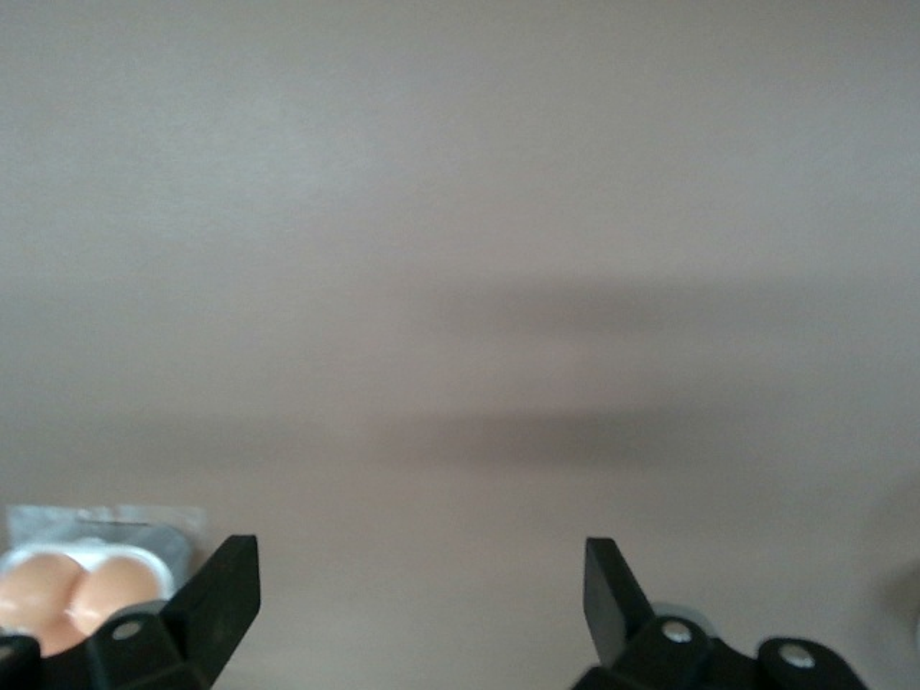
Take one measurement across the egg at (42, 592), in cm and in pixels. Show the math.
Physical size ≈ 4.0 cm
Edge pixels: (42, 554), (42, 626)
Size in the image = 626 − 554 = 72 px
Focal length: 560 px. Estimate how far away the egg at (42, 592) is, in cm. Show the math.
Depth = focal length × physical size ÷ size in the image = 560 × 4.0 ÷ 72 = 31.1 cm
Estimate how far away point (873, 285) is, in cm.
33.1
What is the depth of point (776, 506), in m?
0.362
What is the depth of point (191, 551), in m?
0.371
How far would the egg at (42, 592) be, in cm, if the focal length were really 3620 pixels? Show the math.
Depth = focal length × physical size ÷ size in the image = 3620 × 4.0 ÷ 72 = 201.1 cm
